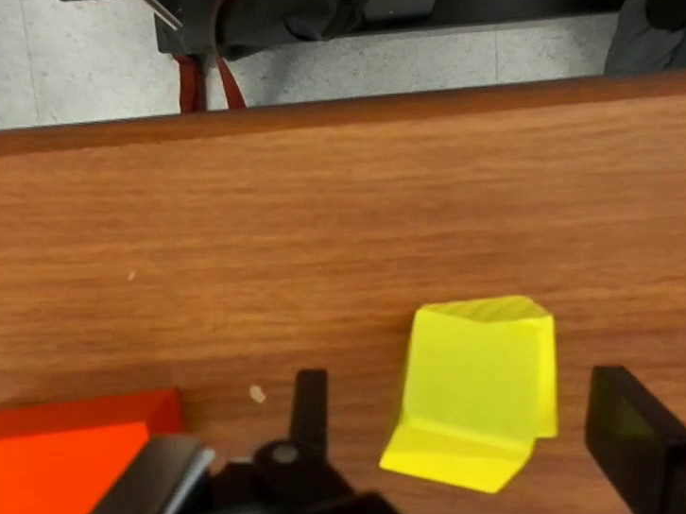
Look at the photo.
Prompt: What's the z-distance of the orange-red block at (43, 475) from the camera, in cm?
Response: 17.6 cm.

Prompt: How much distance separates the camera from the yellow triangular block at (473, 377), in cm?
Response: 16.7 cm.

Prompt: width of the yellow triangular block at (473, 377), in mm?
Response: 37 mm.

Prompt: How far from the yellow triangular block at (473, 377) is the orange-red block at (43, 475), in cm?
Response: 11.1 cm.

